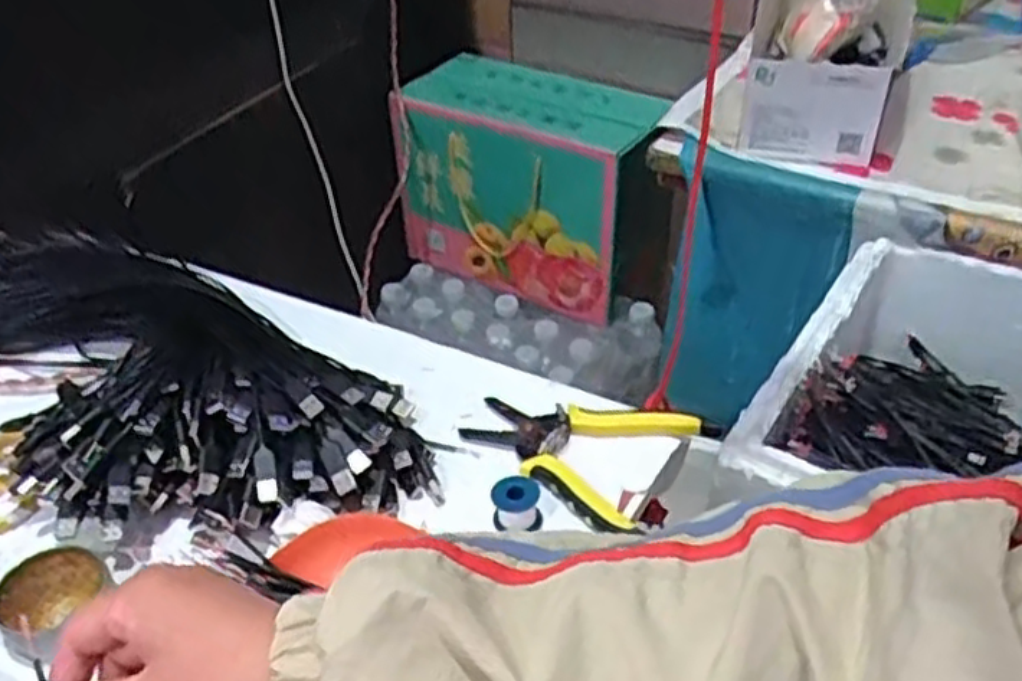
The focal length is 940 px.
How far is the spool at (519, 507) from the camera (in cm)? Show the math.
Endpoints: (516, 475), (516, 531)
Physical span ≈ 3.5 cm
Span in the image = 531 − 475 = 56 px
Depth = focal length × physical span / span in the image = 940 × 3.5 / 56 = 58.8 cm
